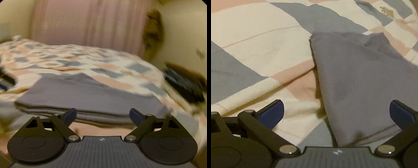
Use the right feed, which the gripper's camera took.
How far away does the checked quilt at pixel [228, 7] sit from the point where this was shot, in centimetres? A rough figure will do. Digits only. 21
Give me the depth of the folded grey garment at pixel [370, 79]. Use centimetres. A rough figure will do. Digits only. 26
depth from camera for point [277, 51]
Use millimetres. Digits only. 217
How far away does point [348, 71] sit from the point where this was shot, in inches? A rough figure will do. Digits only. 10
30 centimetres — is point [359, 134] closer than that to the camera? yes
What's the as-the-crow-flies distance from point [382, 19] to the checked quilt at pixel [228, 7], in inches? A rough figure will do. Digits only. 19
